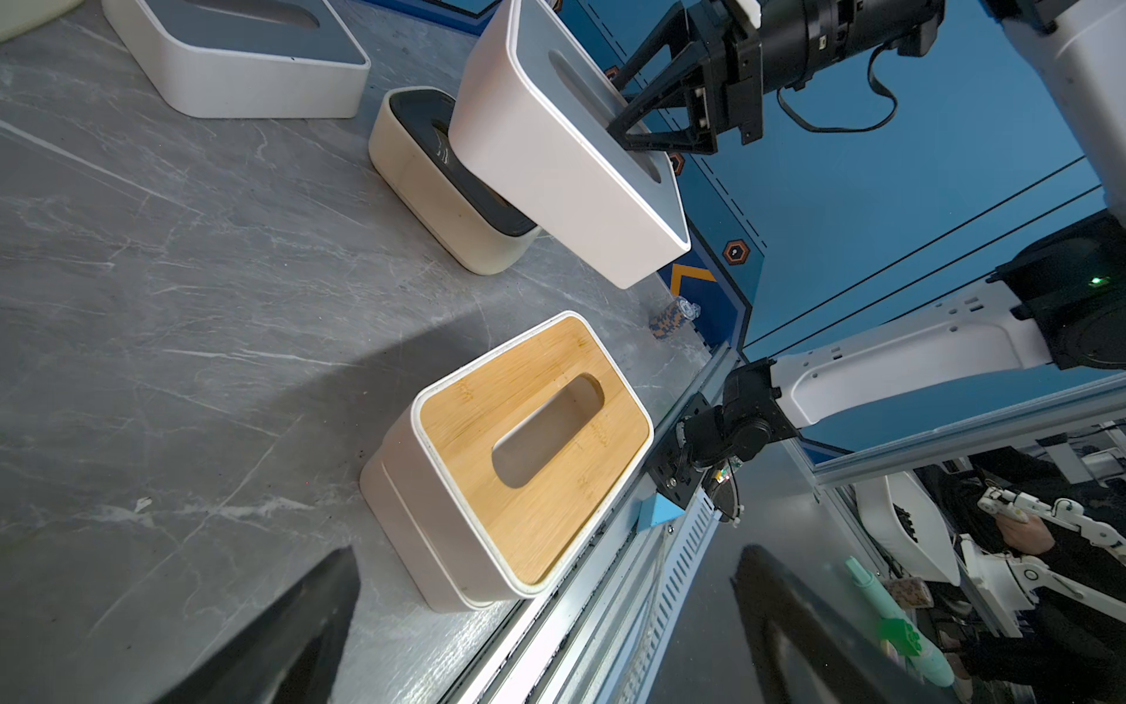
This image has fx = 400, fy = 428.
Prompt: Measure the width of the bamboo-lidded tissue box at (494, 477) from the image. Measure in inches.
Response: 4.9 in

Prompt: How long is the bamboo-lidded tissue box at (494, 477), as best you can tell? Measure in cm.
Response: 20.7 cm

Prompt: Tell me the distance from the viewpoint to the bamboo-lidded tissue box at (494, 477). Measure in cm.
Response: 22.5 cm

